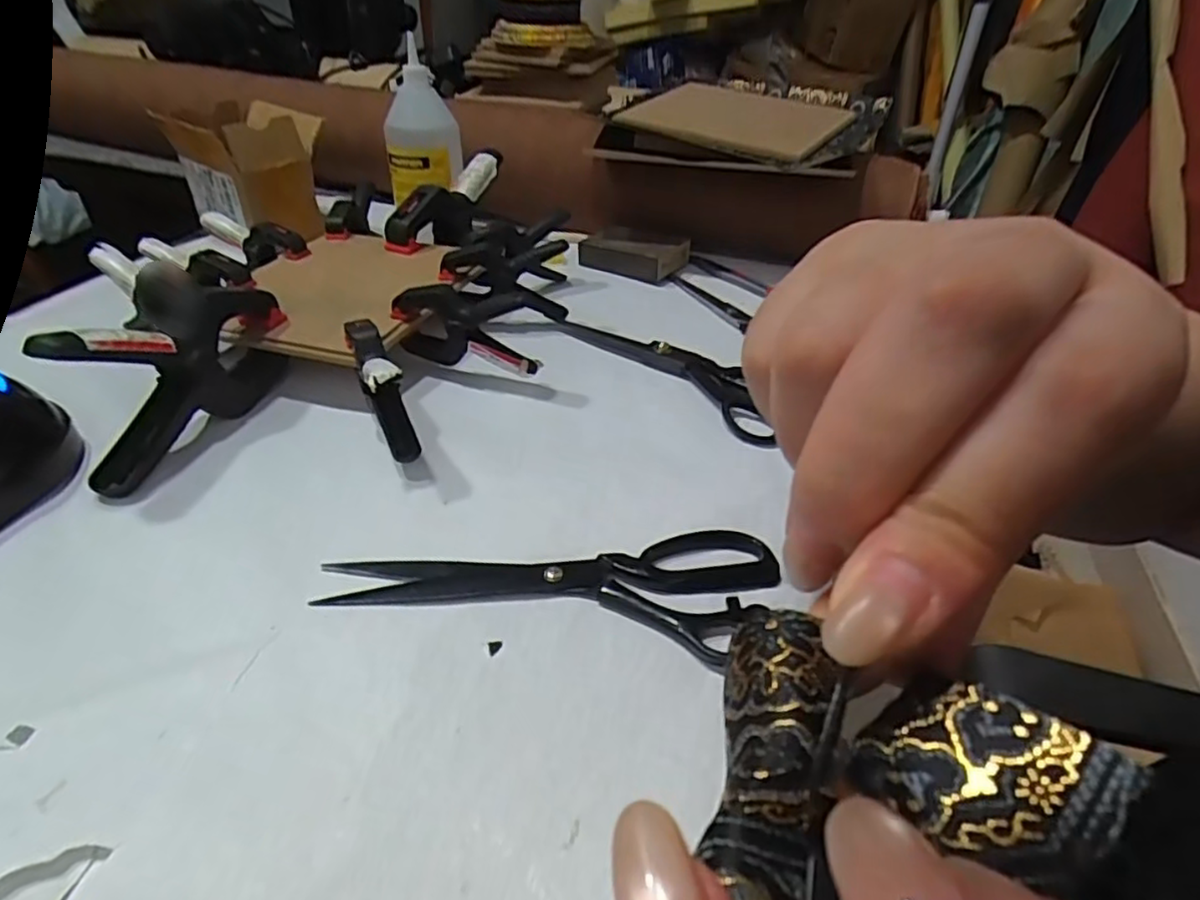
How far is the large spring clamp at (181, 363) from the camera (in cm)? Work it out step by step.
Edges: (88, 481), (287, 359)
Real span across the view ≈ 15.1 cm
Span in pixels = √((287 − 88)² + (481 − 359)²) = 233 px
Focal length ≈ 660 px
Distance = focal length × real span / span in pixels = 660 × 15.1 / 233 = 42.8 cm
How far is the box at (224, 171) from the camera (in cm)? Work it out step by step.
Edges: (147, 110), (313, 141)
Real span across the view ≈ 18.2 cm
Span in pixels = √((313 − 147)² + (141 − 110)²) = 169 px
Distance = focal length × real span / span in pixels = 660 × 18.2 / 169 = 71.1 cm
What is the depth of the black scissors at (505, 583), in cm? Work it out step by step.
Edges: (322, 565), (732, 631)
Real span across the view ≈ 22.5 cm
Span in pixels = √((732 − 322)² + (631 − 565)²) = 415 px
Distance = focal length × real span / span in pixels = 660 × 22.5 / 415 = 35.8 cm
